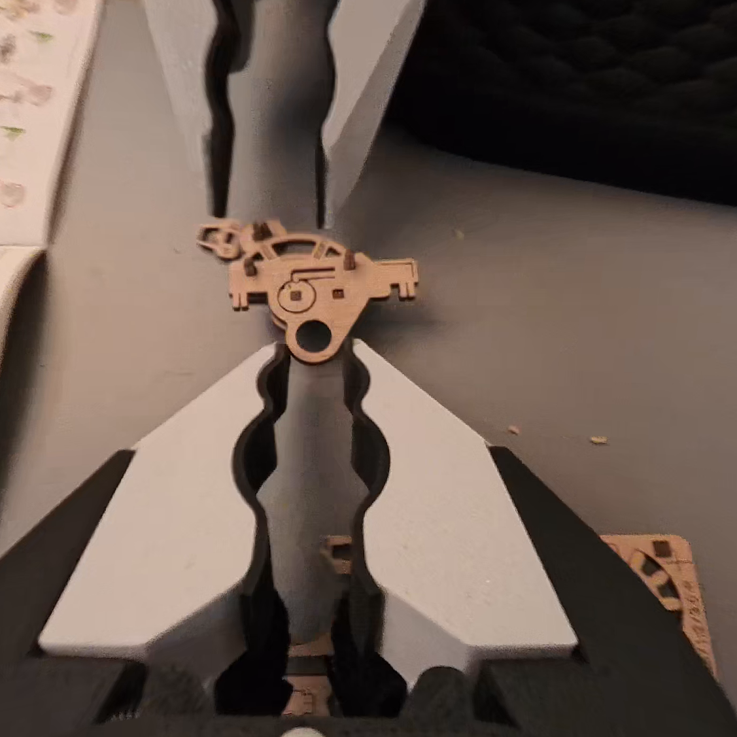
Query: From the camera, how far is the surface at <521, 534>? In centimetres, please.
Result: 7.9 centimetres
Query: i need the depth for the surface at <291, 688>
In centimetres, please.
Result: 13.6 centimetres
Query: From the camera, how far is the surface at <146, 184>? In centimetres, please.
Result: 19.1 centimetres
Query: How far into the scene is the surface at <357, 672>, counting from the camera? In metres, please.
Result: 0.138 metres
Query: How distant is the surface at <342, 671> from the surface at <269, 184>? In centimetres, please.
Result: 15.9 centimetres
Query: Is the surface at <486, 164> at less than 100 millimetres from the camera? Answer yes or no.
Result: No
